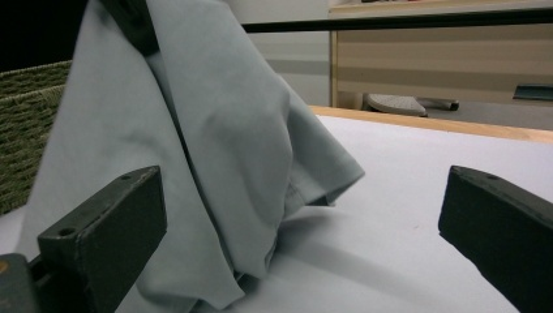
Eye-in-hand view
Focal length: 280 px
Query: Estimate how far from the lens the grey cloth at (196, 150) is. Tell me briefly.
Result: Along the camera's viewing axis, the grey cloth at (196, 150) is 16.7 centimeters out.
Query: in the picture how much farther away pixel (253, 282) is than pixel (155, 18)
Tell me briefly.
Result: From the viewpoint, pixel (253, 282) is farther than pixel (155, 18) by approximately 6.3 centimeters.
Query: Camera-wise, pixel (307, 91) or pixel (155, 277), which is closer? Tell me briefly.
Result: Pixel (307, 91) and pixel (155, 277) differ in depth, and the closer of them is pixel (155, 277).
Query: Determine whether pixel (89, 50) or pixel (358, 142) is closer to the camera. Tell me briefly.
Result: Of pixel (89, 50) and pixel (358, 142), the shallower in depth is pixel (89, 50).
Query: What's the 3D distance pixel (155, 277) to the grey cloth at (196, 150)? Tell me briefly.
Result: Pixel (155, 277) and the grey cloth at (196, 150) are 8.1 centimeters apart.
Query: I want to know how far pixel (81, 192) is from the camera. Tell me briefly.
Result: The camera sees pixel (81, 192) at a depth of 16.8 centimeters.
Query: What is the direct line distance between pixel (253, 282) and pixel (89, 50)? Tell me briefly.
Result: The actual distance between pixel (253, 282) and pixel (89, 50) is close to 19.2 centimeters.
